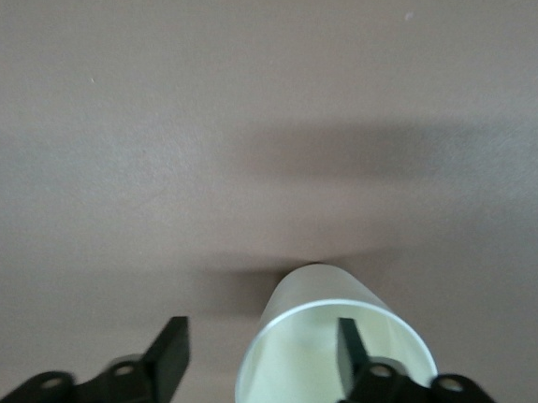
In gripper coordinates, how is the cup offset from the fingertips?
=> Right 1.2 cm; down 2.7 cm; forward 1.2 cm.
